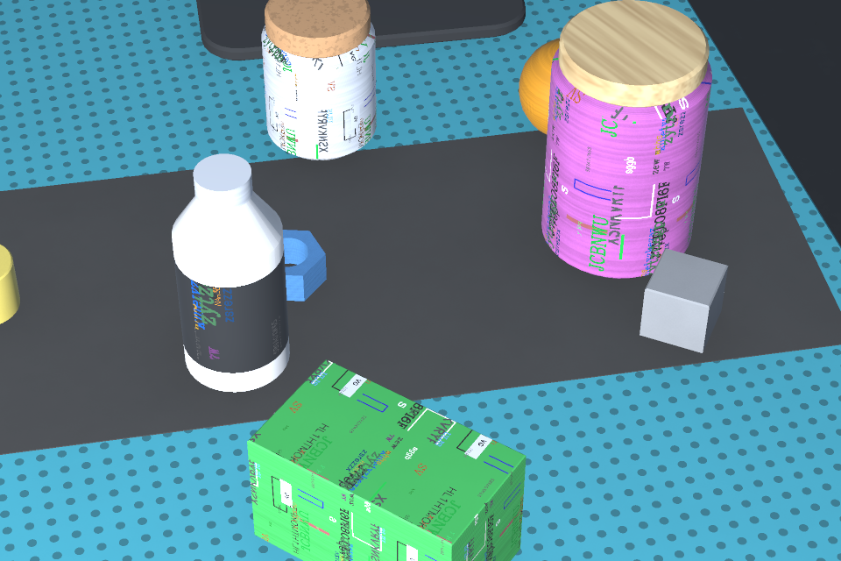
In the real scene, the box at [380, 479] and the spot at pixel [665, 17] are separated by thirty-three centimetres, point to point.
In the real scene, the jar at [319, 76] and the bottle at [230, 280] are separated by twenty centimetres, point to point.
In the real scene, the spot at pixel [446, 522] and the spot at pixel [48, 384] are separated by twenty-eight centimetres, point to point.
In the real scene, the spot at pixel [269, 466] and the spot at pixel [800, 94] are separated by one hundred ninety centimetres, point to point.
In the real scene, the spot at pixel [660, 216] and the spot at pixel [344, 456] are separated by twenty-seven centimetres, point to point.
The distance between the lens and the bottle at [230, 280] is one hundred three centimetres.
